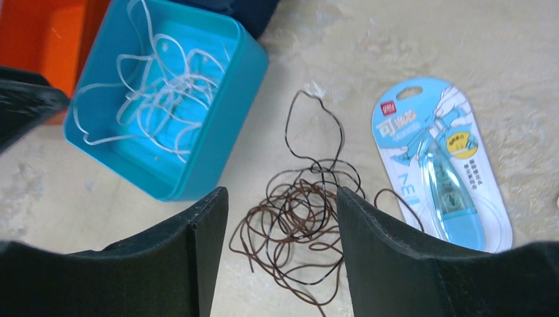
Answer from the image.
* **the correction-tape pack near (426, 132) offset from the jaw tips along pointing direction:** 9.2 cm
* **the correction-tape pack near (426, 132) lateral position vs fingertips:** 12.3 cm right
